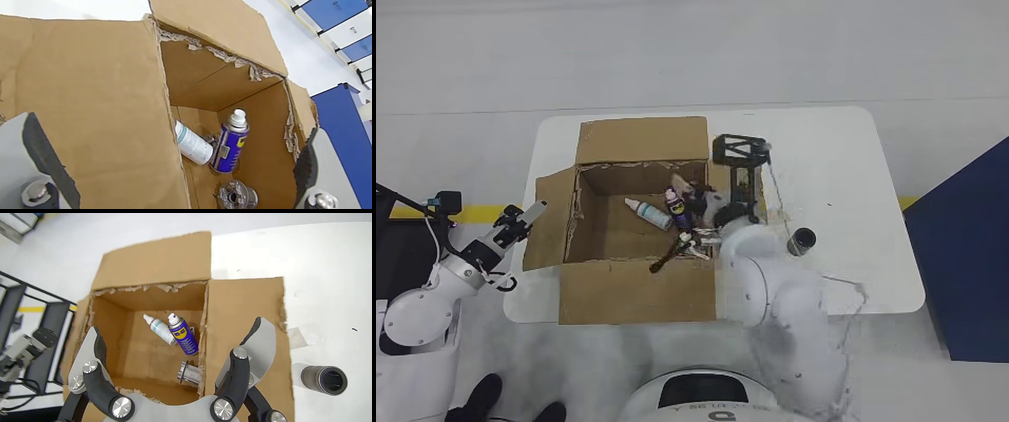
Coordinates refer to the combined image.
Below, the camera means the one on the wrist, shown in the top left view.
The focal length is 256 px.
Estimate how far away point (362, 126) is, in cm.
109.4
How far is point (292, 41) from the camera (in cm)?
376.5
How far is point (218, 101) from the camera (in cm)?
47.5
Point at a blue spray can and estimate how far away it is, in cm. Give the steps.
Position in the image: (231, 146)
Endpoints: (218, 137), (244, 145)
Size in the image = √((244 - 218)² + (145 - 137)²) = 27 px
Real size ≈ 4.2 cm
Depth = focal length · real size / size in the image = 256 · 4.2 / 27 = 39.8 cm
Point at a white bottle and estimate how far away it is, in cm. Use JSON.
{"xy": [193, 144], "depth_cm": 39.2}
